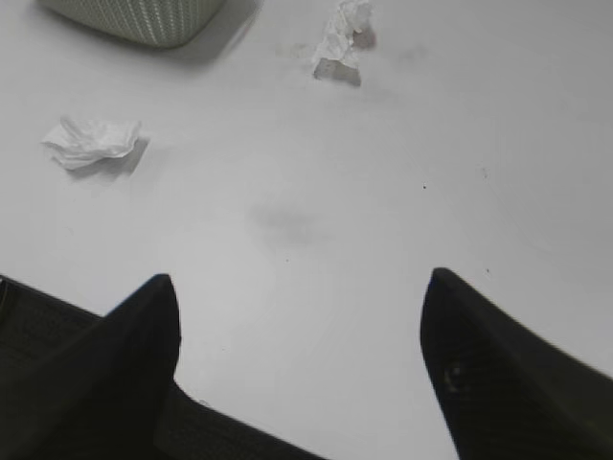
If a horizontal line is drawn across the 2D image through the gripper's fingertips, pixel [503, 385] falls below it.
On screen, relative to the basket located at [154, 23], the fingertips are lower.
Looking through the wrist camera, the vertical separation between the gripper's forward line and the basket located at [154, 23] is 5.3 cm up.
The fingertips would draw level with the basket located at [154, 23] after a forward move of 33.6 cm.
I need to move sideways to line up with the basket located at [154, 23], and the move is 12.0 cm to the left.
